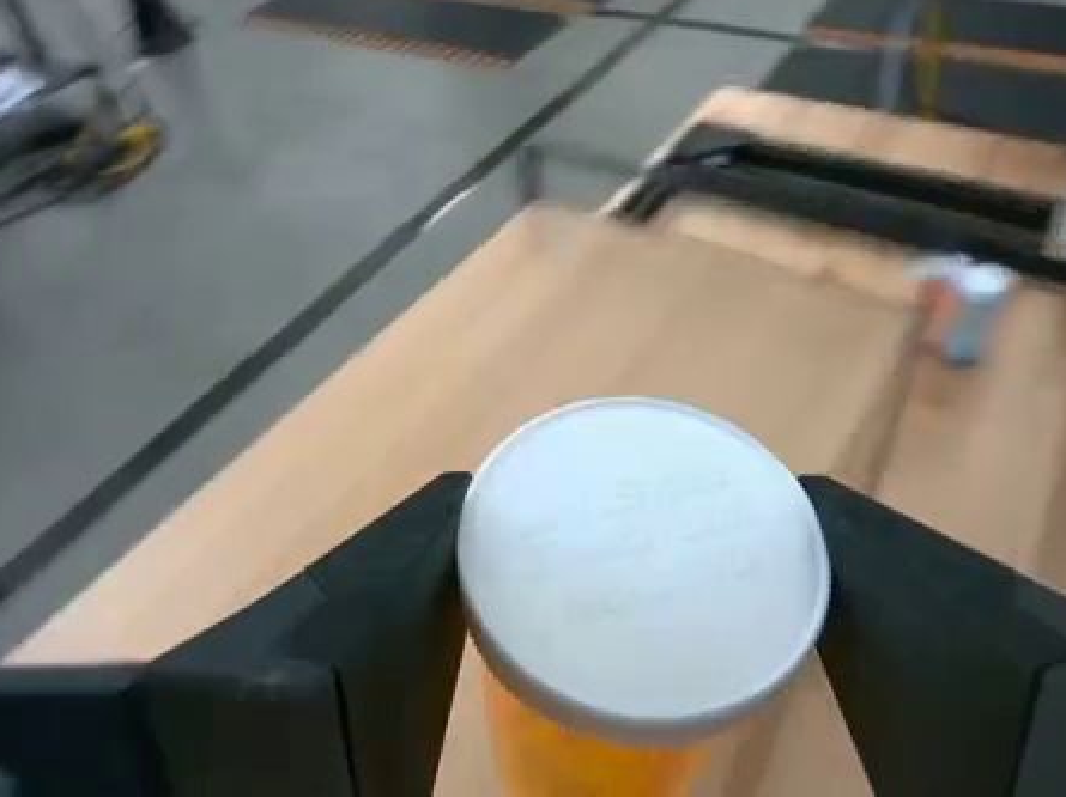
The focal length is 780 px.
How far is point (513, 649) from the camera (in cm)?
8.4
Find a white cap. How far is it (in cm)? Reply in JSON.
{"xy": [640, 537], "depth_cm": 9.3}
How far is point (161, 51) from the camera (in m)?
3.129
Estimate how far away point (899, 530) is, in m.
0.085
